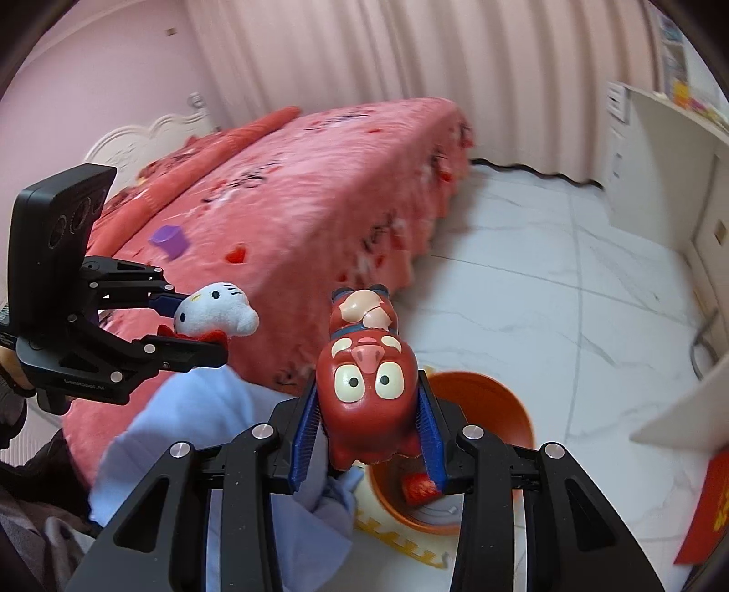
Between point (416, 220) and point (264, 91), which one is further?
point (264, 91)

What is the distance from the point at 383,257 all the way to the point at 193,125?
2.41 metres

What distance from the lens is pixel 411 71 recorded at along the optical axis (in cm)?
114.5

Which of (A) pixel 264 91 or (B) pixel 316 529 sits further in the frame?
(A) pixel 264 91

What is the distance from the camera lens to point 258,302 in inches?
16.45

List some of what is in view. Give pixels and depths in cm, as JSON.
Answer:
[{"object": "orange bin", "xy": [479, 387], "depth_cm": 35.8}, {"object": "red packet", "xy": [421, 487], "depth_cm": 44.2}, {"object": "pink bed", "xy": [296, 204], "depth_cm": 49.5}]

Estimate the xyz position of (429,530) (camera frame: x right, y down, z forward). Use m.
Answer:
(0.077, 0.260, 0.248)

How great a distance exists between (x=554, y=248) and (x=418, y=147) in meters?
0.68

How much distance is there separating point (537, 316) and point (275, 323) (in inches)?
30.04

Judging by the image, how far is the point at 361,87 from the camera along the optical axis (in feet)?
4.52

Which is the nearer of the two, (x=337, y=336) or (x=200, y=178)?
(x=337, y=336)

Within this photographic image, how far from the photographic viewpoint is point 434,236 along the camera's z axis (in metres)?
1.13

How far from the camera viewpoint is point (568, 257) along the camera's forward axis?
884mm

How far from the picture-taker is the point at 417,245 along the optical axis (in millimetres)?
882

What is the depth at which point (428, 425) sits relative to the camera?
8.4 cm

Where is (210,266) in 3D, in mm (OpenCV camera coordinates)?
(-251, -70, 412)

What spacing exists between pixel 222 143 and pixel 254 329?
1460 mm

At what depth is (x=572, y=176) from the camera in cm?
117.1
